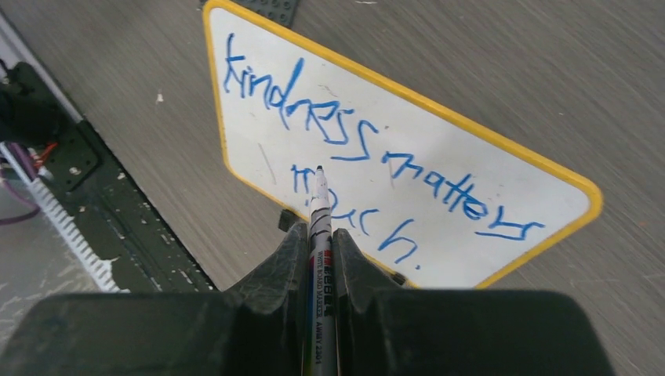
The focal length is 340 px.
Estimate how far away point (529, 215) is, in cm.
22.4
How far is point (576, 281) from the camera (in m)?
0.358
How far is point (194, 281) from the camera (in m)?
0.433
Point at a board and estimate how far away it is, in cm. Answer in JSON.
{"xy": [453, 204], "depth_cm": 25.2}
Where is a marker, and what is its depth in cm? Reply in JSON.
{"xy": [326, 328], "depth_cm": 9.7}
